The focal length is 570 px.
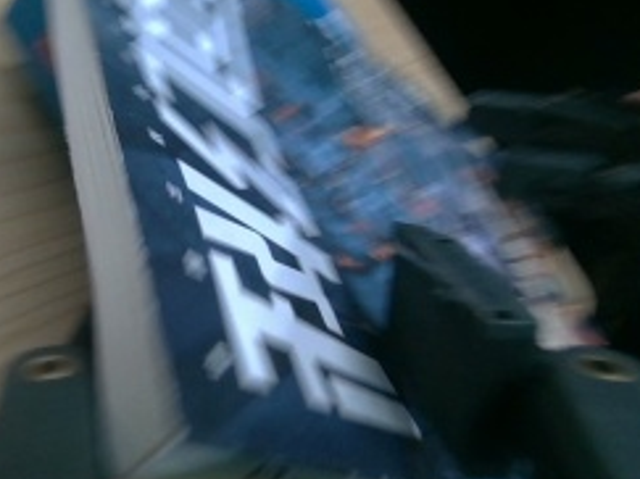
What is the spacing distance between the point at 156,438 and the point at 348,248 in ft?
0.271

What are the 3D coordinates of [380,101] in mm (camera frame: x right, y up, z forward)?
(22, 53, 226)

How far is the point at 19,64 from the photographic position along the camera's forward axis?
0.542ft

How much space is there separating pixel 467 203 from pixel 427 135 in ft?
0.109

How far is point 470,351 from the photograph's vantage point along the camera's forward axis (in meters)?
0.081

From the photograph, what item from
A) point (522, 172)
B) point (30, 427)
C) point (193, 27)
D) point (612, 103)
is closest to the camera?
point (30, 427)

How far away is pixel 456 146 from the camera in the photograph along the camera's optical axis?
271 millimetres

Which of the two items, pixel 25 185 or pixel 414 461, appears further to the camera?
pixel 25 185

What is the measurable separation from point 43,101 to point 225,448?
14.3cm

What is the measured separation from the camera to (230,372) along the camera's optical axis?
0.233ft

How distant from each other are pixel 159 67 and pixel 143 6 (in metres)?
0.021

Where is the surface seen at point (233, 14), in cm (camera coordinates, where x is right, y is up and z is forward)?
(-2.5, 6.5, 16.3)

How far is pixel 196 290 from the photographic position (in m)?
0.075

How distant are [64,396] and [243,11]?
139 mm

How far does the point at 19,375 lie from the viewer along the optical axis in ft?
0.214

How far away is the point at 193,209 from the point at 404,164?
5.19 inches

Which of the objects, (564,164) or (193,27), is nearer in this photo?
(193,27)

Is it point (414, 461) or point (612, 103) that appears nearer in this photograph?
point (414, 461)

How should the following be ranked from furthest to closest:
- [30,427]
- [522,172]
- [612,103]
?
[612,103]
[522,172]
[30,427]

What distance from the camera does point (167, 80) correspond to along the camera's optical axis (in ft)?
0.329

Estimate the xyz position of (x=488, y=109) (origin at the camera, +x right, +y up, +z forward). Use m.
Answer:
(0.087, 0.069, 0.319)

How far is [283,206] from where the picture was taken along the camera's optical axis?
0.129 m

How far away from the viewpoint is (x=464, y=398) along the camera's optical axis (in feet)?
0.275
